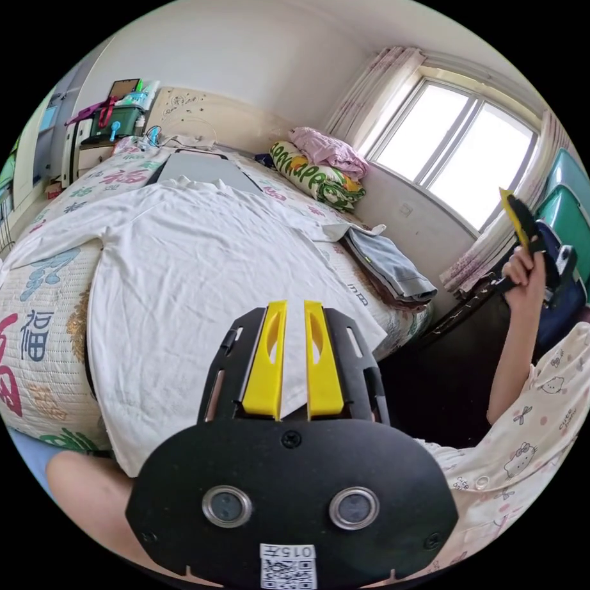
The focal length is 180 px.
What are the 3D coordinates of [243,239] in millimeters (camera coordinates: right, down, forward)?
(-137, -148, 457)

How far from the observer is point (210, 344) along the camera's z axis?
0.243 m

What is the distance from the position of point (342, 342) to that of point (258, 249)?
0.416m

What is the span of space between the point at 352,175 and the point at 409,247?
34.48 inches

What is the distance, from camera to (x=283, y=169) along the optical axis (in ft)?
5.192

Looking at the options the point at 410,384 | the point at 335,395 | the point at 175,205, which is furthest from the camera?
the point at 410,384

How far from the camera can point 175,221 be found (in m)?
0.385

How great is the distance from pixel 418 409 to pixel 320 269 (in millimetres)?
922

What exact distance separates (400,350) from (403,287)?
17.65 inches

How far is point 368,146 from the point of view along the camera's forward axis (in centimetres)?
161.9

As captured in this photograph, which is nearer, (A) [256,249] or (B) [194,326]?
(B) [194,326]

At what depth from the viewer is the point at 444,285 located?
1.054 meters

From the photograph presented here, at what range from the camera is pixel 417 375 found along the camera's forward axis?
0.764m

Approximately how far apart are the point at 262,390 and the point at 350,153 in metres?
1.939

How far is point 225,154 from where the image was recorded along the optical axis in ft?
4.611

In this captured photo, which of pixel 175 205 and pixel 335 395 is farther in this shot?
pixel 175 205

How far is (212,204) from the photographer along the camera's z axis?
0.519m

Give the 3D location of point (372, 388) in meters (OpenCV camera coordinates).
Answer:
(0.033, 0.039, 0.066)

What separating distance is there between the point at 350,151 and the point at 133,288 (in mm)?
1907

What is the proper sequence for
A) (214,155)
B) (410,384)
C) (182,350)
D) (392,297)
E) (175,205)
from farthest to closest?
(214,155), (410,384), (392,297), (175,205), (182,350)

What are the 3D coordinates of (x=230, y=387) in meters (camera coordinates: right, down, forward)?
(-0.026, 0.038, 0.065)

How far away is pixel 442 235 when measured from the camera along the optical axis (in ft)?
3.740

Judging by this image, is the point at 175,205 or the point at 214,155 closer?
the point at 175,205
